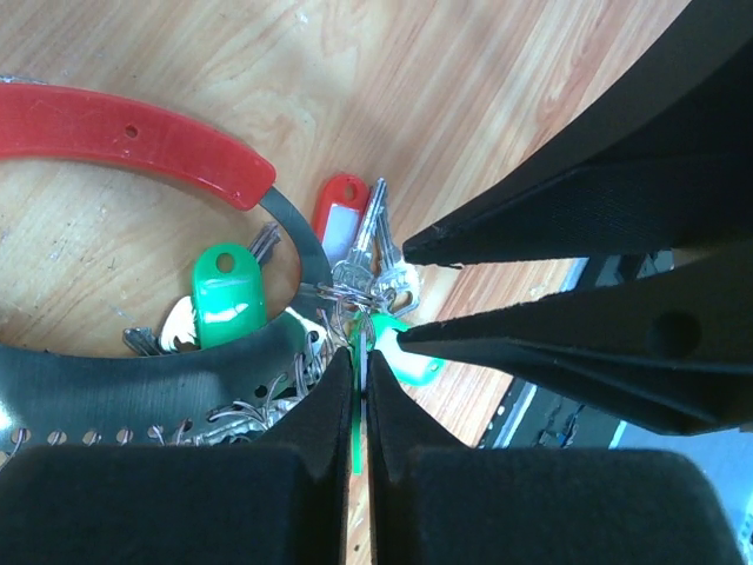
Q: Which way would a fan aimed from the green-capped key seen at (x=227, y=287) at the red-capped key seen at (x=341, y=203) push the air, left or right as seen by the camera?
A: right
Q: To approach the green-capped key seen at (x=227, y=287) from the side away from the red-capped key seen at (x=341, y=203), do I come in from the right or left, in the camera view?
A: left
